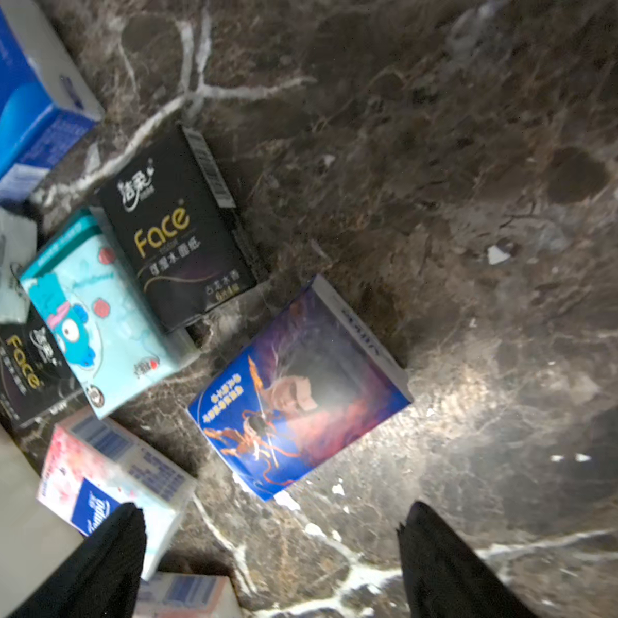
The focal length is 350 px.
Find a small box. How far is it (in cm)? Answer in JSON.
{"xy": [103, 468], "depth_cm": 17.0}
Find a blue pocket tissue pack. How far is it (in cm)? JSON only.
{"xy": [79, 281], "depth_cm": 14.9}
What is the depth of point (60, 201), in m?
0.18
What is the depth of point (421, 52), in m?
0.12
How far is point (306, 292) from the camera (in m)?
0.12
